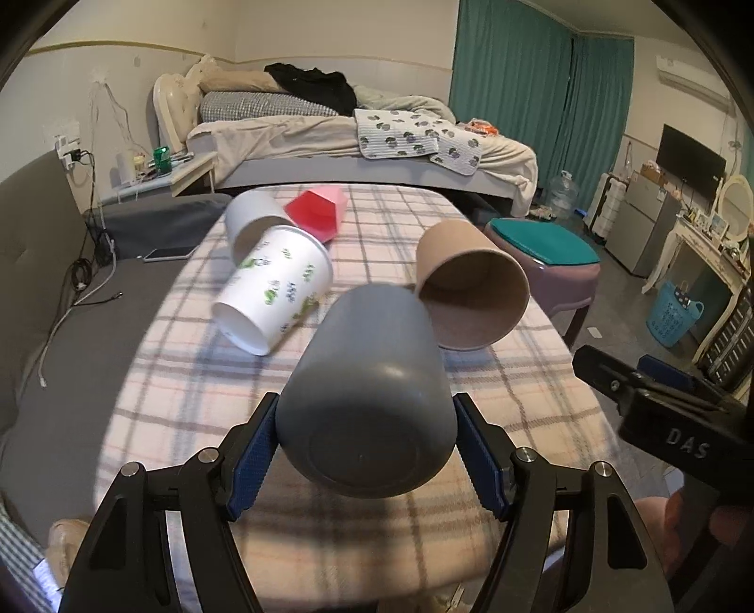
Would the grey cup at (365, 418) need a longer hook than the white printed cup at (286, 273) to pull it in to the camera? Format: JSON
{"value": "no"}
Which edge of the image, left or right, should be trimmed inward to remove the white printed cup at (286, 273) while keeping the brown paper cup at (472, 288)? Format: JSON
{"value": "left"}
If this were one lens of a stereo pair, which would show the larger disparity between left and right images: the grey cup at (365, 418) or the brown paper cup at (472, 288)? Format: JSON
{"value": "the grey cup"}
Suppose a caption reads 'the brown paper cup at (472, 288) appears on the right side of the white printed cup at (286, 273)'. Is the caption in error? Format: JSON
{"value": "no"}
